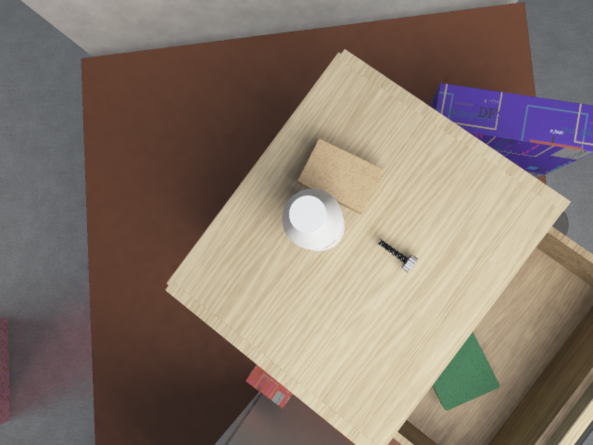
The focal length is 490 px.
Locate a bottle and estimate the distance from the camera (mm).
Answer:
[313, 220], 394 mm

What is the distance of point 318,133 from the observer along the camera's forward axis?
54.1 cm

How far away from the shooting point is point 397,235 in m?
0.523

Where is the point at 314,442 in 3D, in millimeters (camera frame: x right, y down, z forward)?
(29, 350, 779)

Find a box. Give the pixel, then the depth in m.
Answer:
(341, 175), 0.510 m

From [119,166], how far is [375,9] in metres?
0.607

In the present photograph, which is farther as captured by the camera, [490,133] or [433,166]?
[490,133]

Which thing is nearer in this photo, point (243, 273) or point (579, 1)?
point (243, 273)

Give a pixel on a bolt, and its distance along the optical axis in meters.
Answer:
(399,256), 0.508 meters

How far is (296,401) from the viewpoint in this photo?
88.6 cm

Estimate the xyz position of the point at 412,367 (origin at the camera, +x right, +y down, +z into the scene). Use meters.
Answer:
(0.121, 0.151, 0.510)

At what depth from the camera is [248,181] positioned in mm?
546

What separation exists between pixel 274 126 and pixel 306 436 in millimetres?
563

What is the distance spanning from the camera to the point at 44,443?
1843 mm

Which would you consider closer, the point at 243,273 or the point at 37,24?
the point at 243,273

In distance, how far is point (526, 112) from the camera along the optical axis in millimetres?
615

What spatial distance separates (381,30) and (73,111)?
143.6 centimetres

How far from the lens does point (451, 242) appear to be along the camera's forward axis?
515mm

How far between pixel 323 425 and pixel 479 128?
1.901 feet

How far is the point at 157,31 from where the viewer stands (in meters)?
1.003
